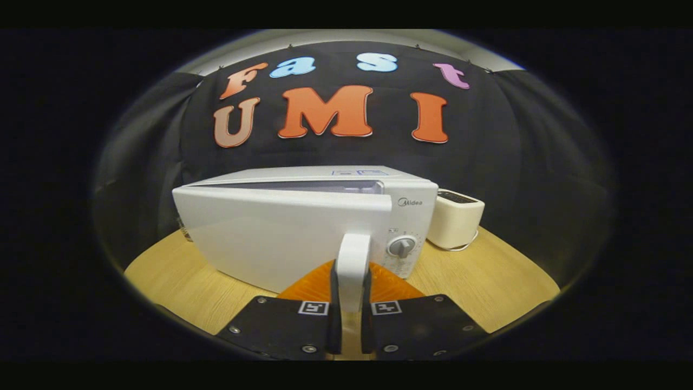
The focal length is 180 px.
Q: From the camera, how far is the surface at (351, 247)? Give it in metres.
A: 0.127 m
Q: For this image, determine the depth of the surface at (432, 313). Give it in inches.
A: 2.4 in
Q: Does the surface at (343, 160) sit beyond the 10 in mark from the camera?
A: Yes
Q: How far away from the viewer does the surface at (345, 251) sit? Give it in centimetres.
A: 12.6 cm
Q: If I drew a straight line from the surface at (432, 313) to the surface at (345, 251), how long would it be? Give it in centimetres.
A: 8.0 cm
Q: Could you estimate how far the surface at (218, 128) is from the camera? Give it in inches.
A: 24.4 in
